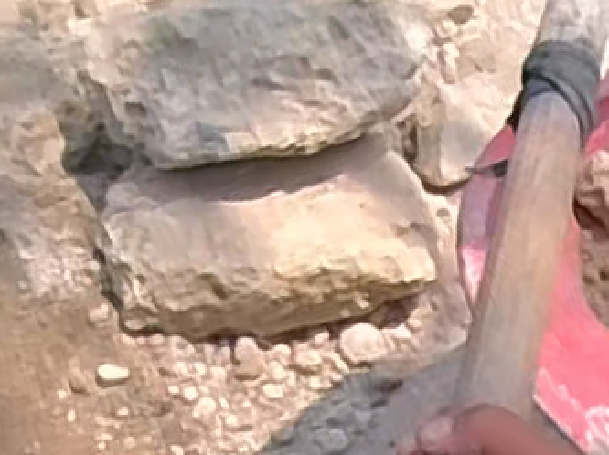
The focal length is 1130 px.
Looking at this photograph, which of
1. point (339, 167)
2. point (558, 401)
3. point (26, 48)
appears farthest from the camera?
point (26, 48)

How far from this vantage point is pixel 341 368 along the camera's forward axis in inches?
54.70

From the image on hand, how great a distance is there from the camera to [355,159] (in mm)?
1407

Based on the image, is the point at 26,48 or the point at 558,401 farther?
the point at 26,48

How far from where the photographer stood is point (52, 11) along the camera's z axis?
163.3 cm

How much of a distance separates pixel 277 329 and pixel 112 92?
341 mm

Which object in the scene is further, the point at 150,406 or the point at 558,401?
the point at 150,406

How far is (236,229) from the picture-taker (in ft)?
4.34

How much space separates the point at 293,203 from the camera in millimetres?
1356

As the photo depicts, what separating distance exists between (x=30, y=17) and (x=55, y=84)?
122 mm

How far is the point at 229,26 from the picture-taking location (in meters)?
1.27

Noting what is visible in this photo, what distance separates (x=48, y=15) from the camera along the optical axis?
5.344 feet

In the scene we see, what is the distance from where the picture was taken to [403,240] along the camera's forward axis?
4.436ft

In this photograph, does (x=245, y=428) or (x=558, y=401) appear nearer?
(x=558, y=401)

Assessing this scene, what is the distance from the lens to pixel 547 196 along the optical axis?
0.53m

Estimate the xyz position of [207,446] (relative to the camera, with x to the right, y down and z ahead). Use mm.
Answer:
(-115, 259, 1323)

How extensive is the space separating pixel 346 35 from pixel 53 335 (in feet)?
1.63

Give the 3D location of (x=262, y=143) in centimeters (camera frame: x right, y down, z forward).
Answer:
(-4.7, -9.5, 128.7)

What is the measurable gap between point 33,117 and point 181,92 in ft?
0.82

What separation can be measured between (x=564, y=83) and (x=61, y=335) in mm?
918

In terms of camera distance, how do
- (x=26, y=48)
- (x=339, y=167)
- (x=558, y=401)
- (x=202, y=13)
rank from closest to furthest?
(x=558, y=401) → (x=202, y=13) → (x=339, y=167) → (x=26, y=48)

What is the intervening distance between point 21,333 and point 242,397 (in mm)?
275

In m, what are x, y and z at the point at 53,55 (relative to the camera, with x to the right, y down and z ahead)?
(-0.344, -0.235, 1.590)
